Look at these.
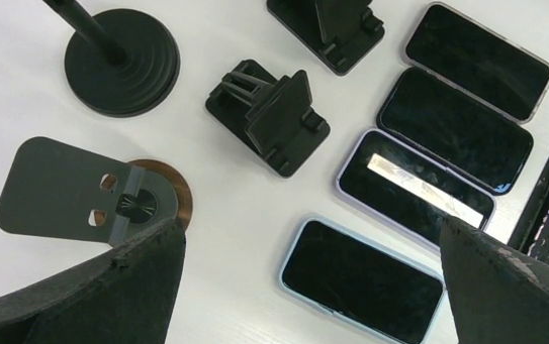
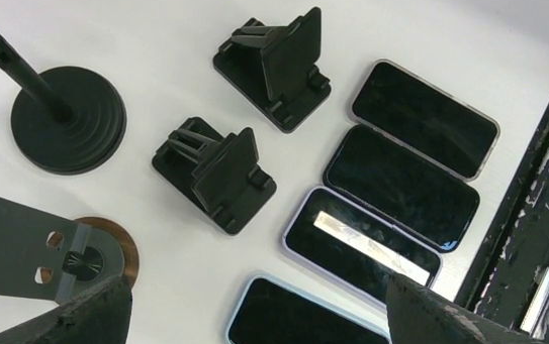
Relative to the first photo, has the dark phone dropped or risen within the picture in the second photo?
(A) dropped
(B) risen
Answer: (A)
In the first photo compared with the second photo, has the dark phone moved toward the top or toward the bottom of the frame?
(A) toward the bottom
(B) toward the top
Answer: (B)
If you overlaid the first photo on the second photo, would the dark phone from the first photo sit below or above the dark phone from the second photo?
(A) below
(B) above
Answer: (B)
